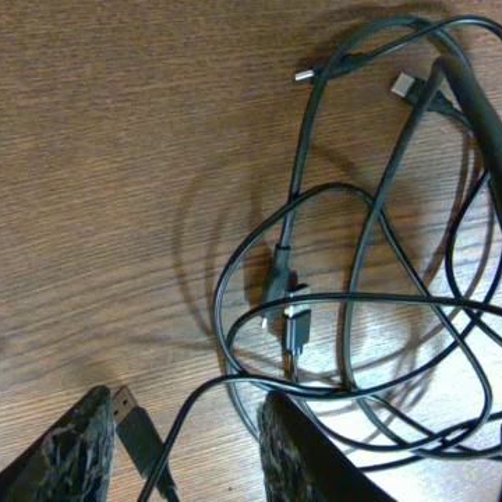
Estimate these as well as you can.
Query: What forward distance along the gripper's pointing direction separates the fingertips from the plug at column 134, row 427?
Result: 7.3cm
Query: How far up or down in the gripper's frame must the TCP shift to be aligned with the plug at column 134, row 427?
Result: down by 8.4cm
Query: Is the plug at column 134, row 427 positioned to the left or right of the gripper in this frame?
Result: left
